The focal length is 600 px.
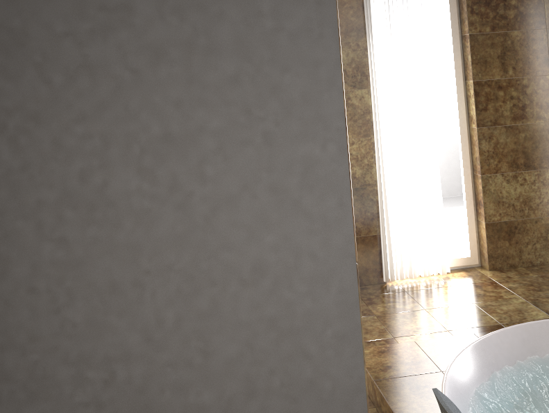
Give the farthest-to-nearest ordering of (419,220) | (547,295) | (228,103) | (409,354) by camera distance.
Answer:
(419,220)
(547,295)
(409,354)
(228,103)

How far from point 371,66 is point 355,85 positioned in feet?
0.62

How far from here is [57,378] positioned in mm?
532

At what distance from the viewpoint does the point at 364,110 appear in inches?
175

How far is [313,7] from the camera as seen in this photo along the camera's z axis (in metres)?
0.50

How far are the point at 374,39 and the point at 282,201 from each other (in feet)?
13.3

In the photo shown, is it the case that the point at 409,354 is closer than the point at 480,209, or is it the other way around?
the point at 409,354

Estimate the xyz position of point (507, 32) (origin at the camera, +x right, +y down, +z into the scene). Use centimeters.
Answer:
(180, -131, 450)

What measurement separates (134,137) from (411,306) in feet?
13.0

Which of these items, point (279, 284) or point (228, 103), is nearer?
point (228, 103)

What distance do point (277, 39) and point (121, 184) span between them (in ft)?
0.59

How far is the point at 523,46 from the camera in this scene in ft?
14.9

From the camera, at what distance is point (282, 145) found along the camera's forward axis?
0.52m

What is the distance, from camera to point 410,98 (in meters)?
4.45

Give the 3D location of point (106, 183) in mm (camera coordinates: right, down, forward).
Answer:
(-140, -18, 506)

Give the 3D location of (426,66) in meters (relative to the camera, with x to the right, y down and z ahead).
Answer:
(1.14, -1.02, 4.42)

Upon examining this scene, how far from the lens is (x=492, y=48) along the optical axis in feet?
14.8

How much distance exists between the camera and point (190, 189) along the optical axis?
0.52 metres

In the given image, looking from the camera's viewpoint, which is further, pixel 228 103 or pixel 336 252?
pixel 336 252

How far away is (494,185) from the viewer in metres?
4.72

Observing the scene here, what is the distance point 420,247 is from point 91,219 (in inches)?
171

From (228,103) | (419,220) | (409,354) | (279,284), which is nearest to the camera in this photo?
(228,103)

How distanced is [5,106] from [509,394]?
2.99m
